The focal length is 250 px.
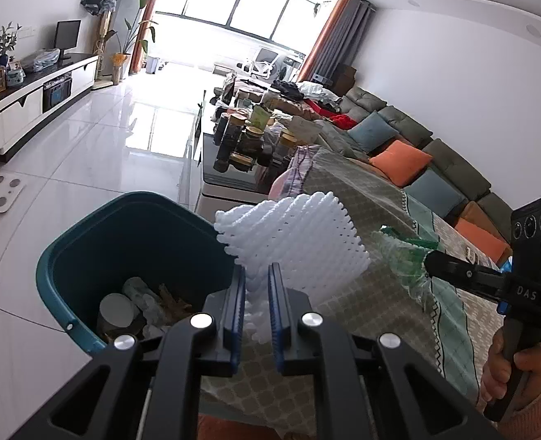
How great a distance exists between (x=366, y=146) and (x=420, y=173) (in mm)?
585

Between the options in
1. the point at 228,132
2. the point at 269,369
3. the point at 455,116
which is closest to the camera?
the point at 269,369

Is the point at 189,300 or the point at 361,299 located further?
the point at 189,300

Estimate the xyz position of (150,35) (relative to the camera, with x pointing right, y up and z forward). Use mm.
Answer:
(-1589, 2452, 2429)

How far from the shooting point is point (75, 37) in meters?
1.333

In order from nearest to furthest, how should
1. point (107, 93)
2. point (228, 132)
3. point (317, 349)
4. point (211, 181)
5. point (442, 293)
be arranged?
point (317, 349)
point (442, 293)
point (211, 181)
point (228, 132)
point (107, 93)

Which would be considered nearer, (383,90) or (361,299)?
(361,299)

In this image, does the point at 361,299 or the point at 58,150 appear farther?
the point at 58,150

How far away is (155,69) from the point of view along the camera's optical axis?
2877 millimetres

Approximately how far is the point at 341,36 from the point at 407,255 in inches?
150.89

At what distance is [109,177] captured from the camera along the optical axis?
1173 mm

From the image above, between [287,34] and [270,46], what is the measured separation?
1.421 feet

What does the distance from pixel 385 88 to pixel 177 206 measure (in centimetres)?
310.0

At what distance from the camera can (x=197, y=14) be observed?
3227 millimetres

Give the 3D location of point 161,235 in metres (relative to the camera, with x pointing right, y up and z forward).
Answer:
(-0.136, -0.020, 0.298)

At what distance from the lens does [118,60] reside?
203.7cm

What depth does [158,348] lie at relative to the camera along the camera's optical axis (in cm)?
7.1

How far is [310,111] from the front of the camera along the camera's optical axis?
89.94 inches

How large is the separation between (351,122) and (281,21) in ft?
9.792

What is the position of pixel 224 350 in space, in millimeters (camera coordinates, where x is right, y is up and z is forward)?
(-14, -40, 69)

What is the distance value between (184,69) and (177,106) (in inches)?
84.64

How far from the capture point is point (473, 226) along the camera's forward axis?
124.4 centimetres

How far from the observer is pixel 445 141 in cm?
177.4
